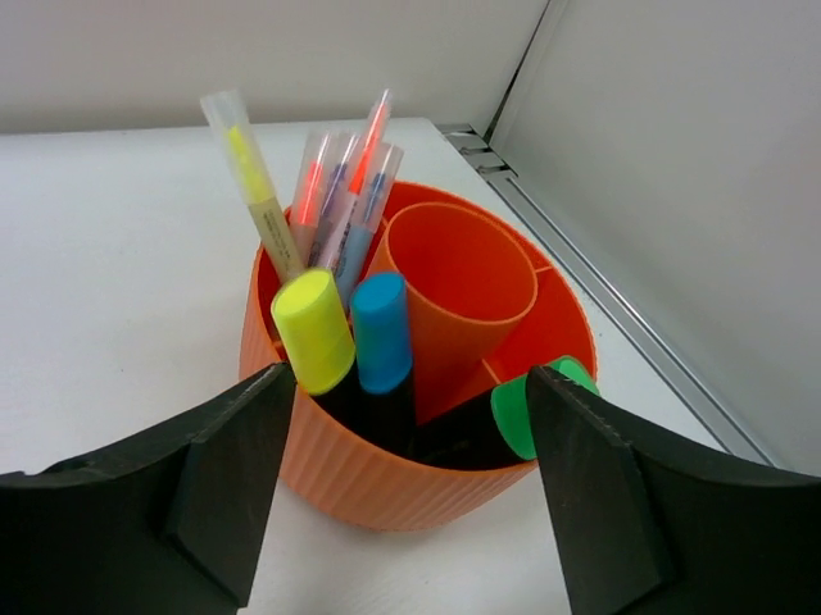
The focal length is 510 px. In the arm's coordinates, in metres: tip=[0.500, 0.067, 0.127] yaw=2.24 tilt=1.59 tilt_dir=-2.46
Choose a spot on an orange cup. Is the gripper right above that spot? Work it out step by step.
Orange cup: pixel (368, 487)
Where the gripper would land: (372, 432)
Error right in the picture ≈ 0.001 m
Error up in the picture ≈ -0.016 m
Picture right, in the arm's axes = (cos(yaw), sin(yaw)) = (cos(2.24), sin(2.24)) = (-0.620, 0.784)
Picture up, in the arm's axes = (-sin(yaw), cos(yaw)) = (-0.784, -0.620)
Move = error right × picture right + error up × picture up = 0.001 × (-0.620, 0.784) + (-0.016) × (-0.784, -0.620) = (0.012, 0.011) m
Target = tip + move = (0.500, 0.067) + (0.012, 0.011) = (0.512, 0.078) m
Length of the move = √(0.012² + 0.011²) = 0.016 m
Lined up (within 0.02 m)? 0.016 < 0.02, so yes
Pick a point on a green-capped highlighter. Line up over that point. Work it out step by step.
Green-capped highlighter: pixel (482, 434)
Where the gripper would land: (372, 432)
Error right in the picture ≈ 0.035 m
Error up in the picture ≈ -0.001 m
Picture right, in the arm's axes = (cos(yaw), sin(yaw)) = (cos(2.24), sin(2.24)) = (-0.620, 0.784)
Picture up, in the arm's axes = (-sin(yaw), cos(yaw)) = (-0.784, -0.620)
Move = error right × picture right + error up × picture up = 0.035 × (-0.620, 0.784) + (-0.001) × (-0.784, -0.620) = (-0.021, 0.028) m
Target = tip + move = (0.500, 0.067) + (-0.021, 0.028) = (0.479, 0.095) m
Length of the move = √((-0.021)² + 0.028²) = 0.035 m
Lined up before the move (within 0.02 m)? 0.035 ≥ 0.02, so no
